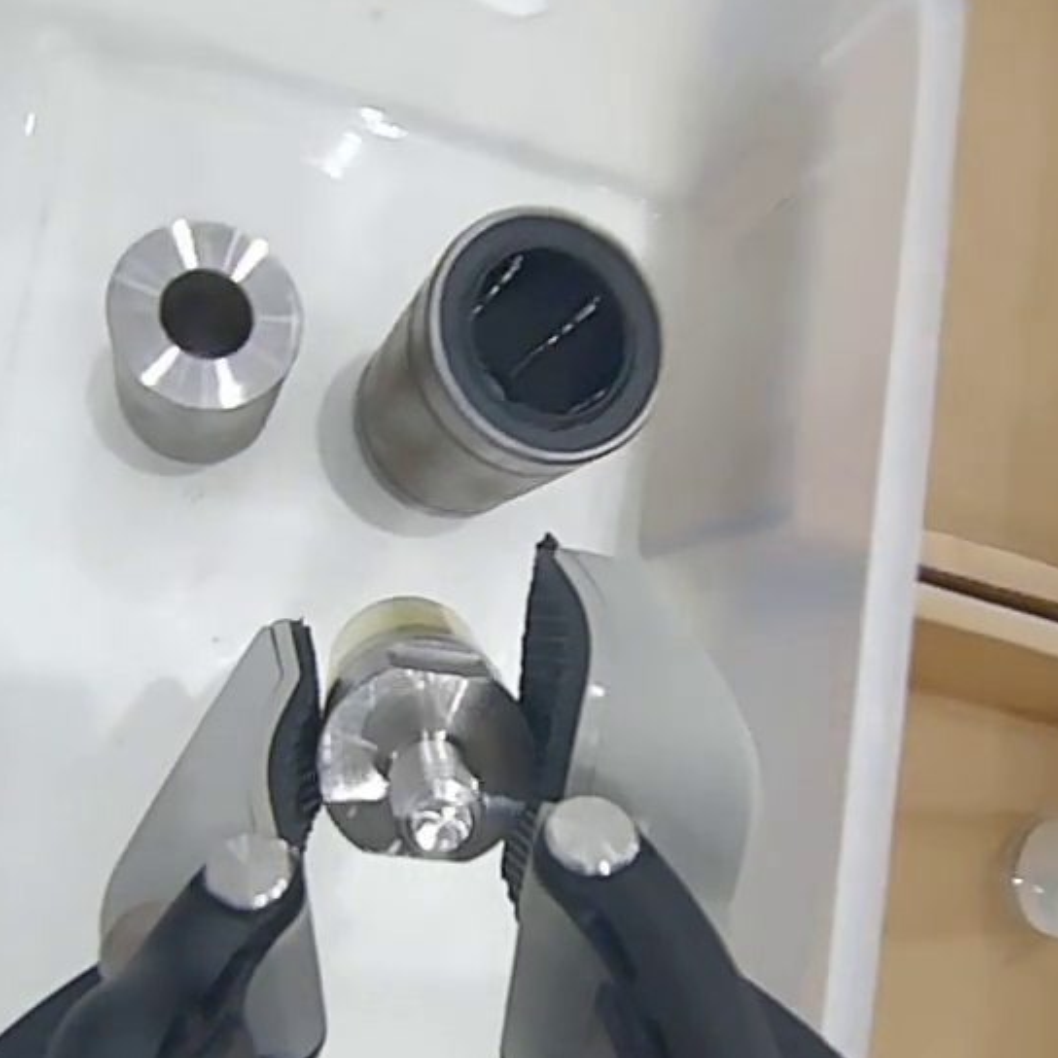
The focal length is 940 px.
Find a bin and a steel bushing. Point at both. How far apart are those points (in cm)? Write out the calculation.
Bin: pixel (916, 220), depth: about 17.9 cm
Steel bushing: pixel (207, 339), depth: about 19.3 cm
Gap in the image plane: about 14.4 cm
Depth gap = 19.3 - 17.9 = 1.4 cm
Straight-line distance = sqrt(gap in the image plane^2 + depth gap^2) = sqrt(14.4^2 + 1.4^2) = 14.5 cm
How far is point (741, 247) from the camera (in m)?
0.234
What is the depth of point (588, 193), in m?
0.264
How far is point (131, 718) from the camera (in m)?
0.224
